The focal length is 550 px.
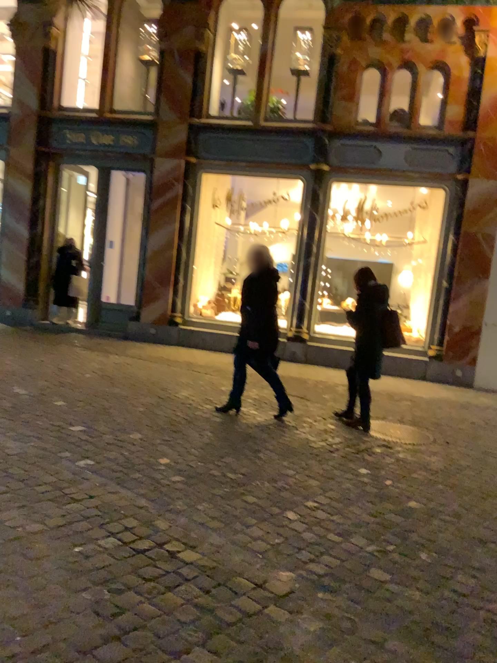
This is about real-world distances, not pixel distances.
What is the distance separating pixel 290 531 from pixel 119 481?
1.06 metres

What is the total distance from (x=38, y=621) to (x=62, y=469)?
1470 mm

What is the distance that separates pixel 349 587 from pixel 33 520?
1.50 metres

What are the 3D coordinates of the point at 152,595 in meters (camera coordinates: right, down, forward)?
(-0.37, 1.06, 2.14)

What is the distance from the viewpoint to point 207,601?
2.16m

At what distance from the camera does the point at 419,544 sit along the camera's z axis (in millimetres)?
2826

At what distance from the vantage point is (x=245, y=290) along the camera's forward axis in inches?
190

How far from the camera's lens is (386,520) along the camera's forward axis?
10.0 feet

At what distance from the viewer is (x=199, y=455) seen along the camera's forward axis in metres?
3.82

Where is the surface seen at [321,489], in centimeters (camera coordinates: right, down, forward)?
(46, 102, 341)

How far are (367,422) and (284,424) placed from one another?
0.80 metres

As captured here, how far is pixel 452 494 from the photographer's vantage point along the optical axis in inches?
139

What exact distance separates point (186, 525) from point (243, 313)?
2.33 m

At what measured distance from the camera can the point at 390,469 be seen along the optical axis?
154 inches

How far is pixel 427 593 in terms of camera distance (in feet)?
7.85

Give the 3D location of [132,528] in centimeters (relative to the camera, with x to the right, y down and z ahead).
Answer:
(-56, 99, 267)

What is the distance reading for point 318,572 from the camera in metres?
2.47
